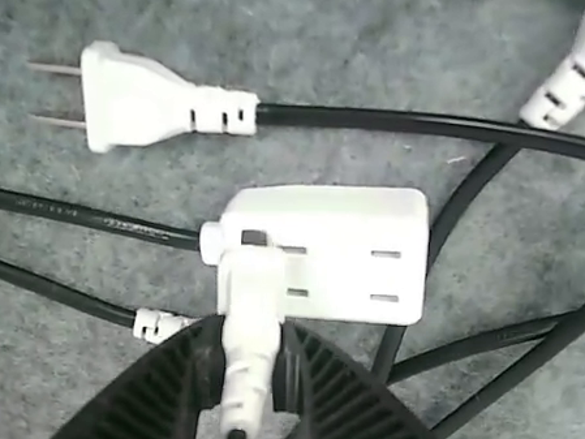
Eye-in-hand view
Operator: Compute the depth of the white outlet socket block at <353, 255> in camera coordinates. [metres] No need to be exact. Digits only.
Robot: 0.14
Operator: Compute the depth of the white two-prong plug at <250, 295> in camera coordinates. [metres] No need to be exact. Digits only.
Robot: 0.13
Operator: Estimate how far from the lens the spot at pixel <465, 4> is. [metres] No need to be exact. Digits only.
Robot: 0.13
Operator: In this image, is the spot at pixel <28, 396> over 0.1 meters away from the camera?
Robot: Yes
